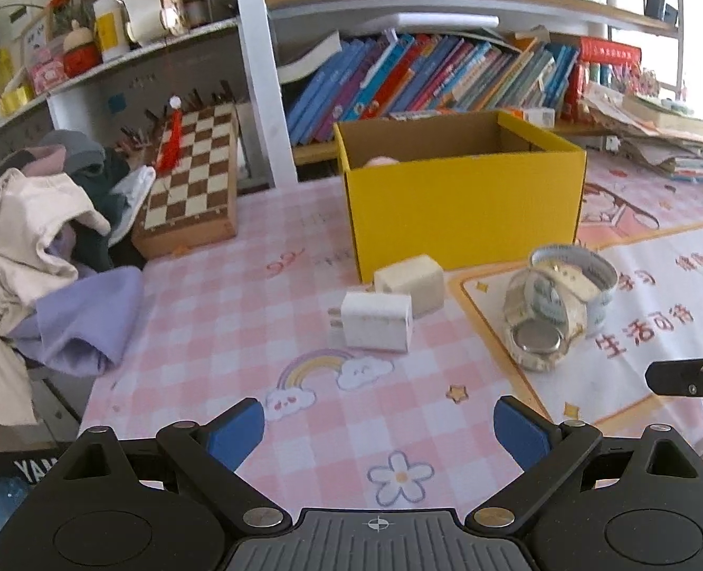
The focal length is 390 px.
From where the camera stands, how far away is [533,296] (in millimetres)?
253

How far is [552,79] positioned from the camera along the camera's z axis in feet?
2.230

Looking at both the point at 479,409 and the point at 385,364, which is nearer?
the point at 479,409

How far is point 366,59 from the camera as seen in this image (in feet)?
2.051

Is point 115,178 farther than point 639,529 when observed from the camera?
Yes

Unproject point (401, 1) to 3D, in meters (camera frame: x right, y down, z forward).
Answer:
(0.081, -0.530, 0.590)

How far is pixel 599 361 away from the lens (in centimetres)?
26.2

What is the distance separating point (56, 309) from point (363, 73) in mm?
605

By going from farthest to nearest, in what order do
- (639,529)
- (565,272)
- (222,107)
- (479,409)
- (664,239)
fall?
(222,107), (664,239), (479,409), (565,272), (639,529)

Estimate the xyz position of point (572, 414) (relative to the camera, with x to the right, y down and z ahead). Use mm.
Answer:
(151, 87, 230)

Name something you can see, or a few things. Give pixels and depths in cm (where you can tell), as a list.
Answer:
- cream block [411,283]: 31.6 cm
- tape roll [585,273]
- yellow cardboard box [463,206]: 34.3 cm
- white charger plug [376,321]: 28.7 cm
- cream watch [540,335]: 25.3 cm
- chessboard case [192,179]: 51.5 cm

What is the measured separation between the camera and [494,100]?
69.0 centimetres

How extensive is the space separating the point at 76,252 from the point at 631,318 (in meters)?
0.616

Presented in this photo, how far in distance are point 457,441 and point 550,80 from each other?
78.5 cm

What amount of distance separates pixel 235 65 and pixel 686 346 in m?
0.926

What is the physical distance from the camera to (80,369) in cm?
32.3

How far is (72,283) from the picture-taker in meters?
0.355

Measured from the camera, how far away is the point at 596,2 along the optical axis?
1.649 feet
